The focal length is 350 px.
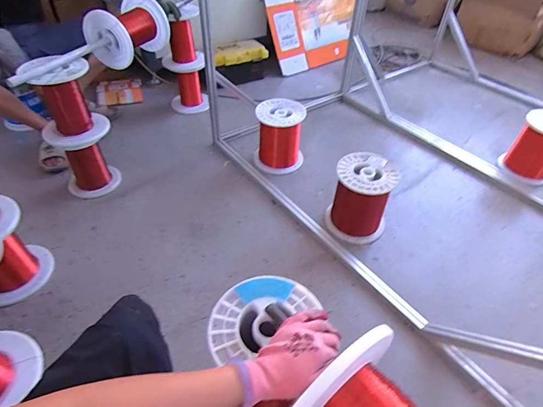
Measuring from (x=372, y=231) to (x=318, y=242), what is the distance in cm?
18.9

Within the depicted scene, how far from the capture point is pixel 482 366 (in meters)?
0.88

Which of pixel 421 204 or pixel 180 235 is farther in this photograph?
pixel 421 204

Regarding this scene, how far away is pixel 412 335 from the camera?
957mm

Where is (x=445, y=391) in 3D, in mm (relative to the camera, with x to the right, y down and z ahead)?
(423, 456, 844)

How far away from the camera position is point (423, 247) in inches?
46.51

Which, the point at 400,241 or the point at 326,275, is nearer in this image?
the point at 326,275

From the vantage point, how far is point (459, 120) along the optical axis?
176.6 cm

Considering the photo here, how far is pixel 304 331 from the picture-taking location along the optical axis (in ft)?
1.50

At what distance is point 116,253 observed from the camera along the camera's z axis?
1.12 meters

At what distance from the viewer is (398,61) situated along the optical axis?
2.17 metres

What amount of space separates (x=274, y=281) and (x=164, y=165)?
105.4 cm

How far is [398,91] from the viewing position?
1.95 metres

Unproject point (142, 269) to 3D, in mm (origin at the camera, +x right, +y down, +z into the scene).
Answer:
(-399, 203, 1072)

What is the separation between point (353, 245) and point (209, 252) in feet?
1.57

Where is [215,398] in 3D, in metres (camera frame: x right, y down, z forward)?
(-0.062, 0.217, 0.386)

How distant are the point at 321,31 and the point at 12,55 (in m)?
1.65

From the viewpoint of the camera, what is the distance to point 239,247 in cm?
114.3

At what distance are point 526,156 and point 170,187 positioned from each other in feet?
4.76

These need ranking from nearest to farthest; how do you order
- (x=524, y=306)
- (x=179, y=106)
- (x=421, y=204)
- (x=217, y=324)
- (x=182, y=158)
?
1. (x=217, y=324)
2. (x=524, y=306)
3. (x=421, y=204)
4. (x=182, y=158)
5. (x=179, y=106)

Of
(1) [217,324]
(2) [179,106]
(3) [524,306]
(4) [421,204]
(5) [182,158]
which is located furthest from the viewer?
(2) [179,106]

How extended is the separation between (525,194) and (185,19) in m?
1.60
